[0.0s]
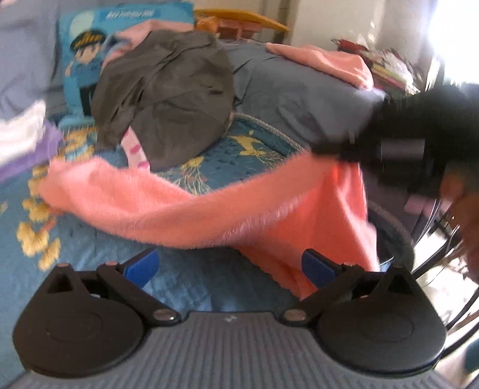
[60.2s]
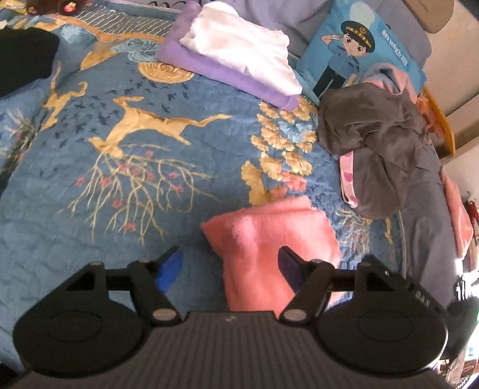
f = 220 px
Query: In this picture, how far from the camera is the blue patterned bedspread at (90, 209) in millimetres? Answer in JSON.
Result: {"answer_mm": 195}
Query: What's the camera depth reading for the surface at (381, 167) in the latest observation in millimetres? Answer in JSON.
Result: {"answer_mm": 416}
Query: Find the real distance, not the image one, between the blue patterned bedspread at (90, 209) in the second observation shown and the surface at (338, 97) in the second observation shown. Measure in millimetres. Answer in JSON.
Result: {"answer_mm": 516}
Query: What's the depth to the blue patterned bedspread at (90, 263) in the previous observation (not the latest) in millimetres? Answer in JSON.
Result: {"answer_mm": 213}
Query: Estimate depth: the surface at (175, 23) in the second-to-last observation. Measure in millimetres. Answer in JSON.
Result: {"answer_mm": 477}
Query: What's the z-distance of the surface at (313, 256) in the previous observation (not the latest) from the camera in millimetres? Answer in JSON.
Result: {"answer_mm": 116}
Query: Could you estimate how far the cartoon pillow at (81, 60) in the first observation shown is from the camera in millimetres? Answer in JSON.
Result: {"answer_mm": 384}
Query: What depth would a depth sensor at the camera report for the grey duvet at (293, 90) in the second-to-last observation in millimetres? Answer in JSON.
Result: {"answer_mm": 412}
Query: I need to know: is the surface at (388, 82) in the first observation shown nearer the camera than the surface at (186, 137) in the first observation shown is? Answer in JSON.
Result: {"answer": false}
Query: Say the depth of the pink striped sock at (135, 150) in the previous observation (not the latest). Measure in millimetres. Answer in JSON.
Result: {"answer_mm": 361}
